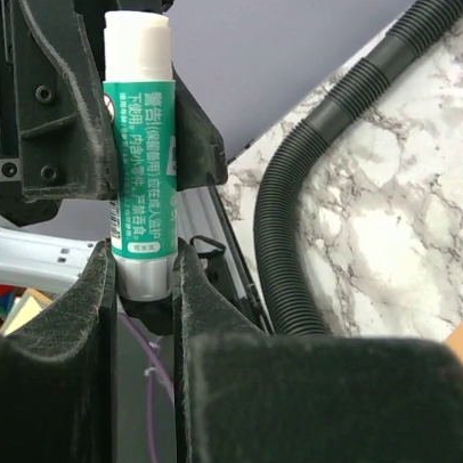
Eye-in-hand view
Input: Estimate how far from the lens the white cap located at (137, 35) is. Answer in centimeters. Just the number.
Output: 11.2
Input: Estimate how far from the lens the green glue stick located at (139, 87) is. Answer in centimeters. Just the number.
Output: 11.2
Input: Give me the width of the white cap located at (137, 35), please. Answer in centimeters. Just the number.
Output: 1.7
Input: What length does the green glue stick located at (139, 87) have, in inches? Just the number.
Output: 2.9
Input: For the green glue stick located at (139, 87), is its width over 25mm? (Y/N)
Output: N.
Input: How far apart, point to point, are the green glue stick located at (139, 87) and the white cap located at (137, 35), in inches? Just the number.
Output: 0.5
